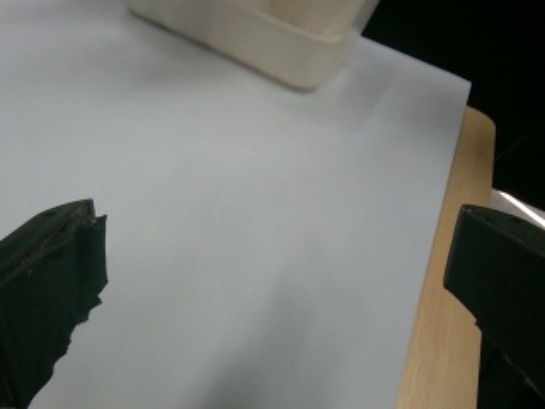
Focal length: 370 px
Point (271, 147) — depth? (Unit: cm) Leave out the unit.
26.9

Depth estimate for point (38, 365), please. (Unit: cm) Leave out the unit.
6.3

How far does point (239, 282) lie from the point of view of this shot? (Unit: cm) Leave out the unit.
18.5

